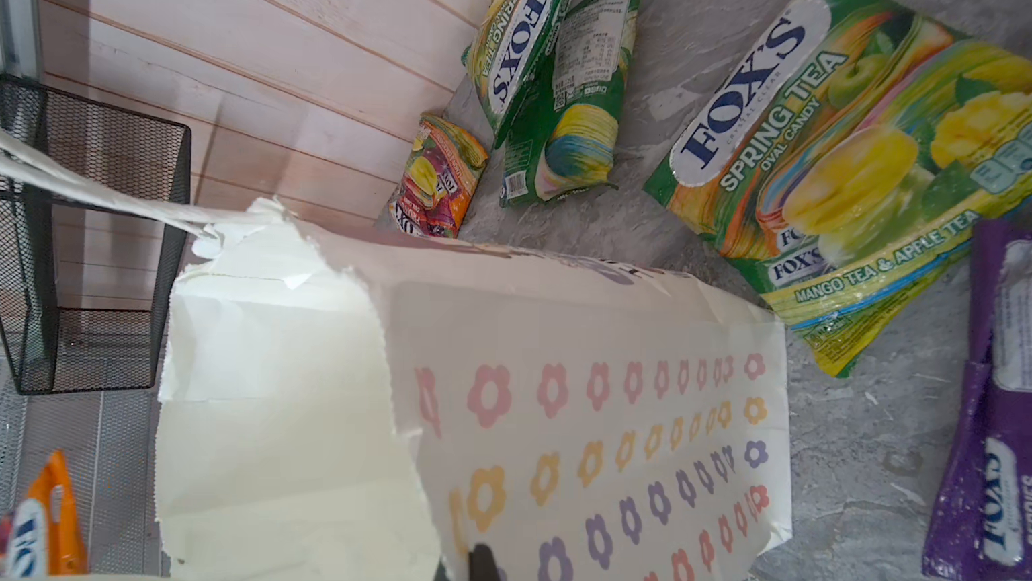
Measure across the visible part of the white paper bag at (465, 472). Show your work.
Physical size ~ 31.2 cm
Edges: (156, 471), (788, 475)
Size in the image = sqrt((788 - 156)**2 + (475 - 471)**2) = 632 px
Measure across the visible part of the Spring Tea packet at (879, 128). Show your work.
Physical size ~ 12.9 cm
Edges: (774, 22), (973, 223)
Size in the image = sqrt((973 - 774)**2 + (223 - 22)**2) = 283 px
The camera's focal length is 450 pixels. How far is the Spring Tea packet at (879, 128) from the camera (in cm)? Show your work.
Distance = focal length * physical size / size in the image = 450 * 12.9 / 283 = 20.5 cm
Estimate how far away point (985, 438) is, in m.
0.176
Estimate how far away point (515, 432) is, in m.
0.099
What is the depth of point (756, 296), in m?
0.265
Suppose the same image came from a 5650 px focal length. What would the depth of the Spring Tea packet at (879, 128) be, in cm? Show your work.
Distance = focal length * physical size / size in the image = 5650 * 12.9 / 283 = 257.5 cm
